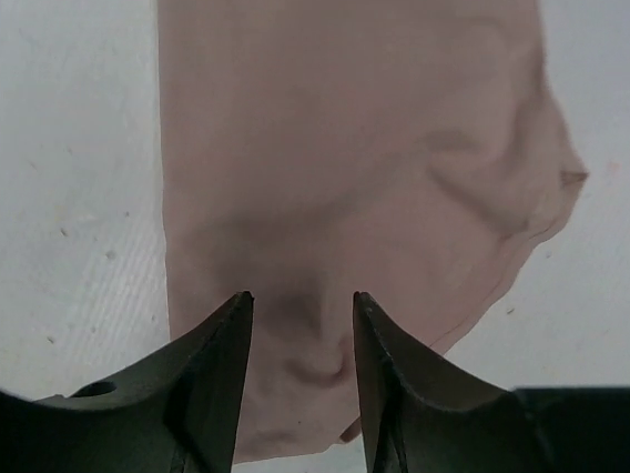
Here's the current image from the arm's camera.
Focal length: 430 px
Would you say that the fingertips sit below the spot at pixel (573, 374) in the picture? no
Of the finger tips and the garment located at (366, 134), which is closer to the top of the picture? the garment located at (366, 134)
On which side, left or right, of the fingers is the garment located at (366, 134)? right
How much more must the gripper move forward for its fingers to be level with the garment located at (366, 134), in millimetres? 73
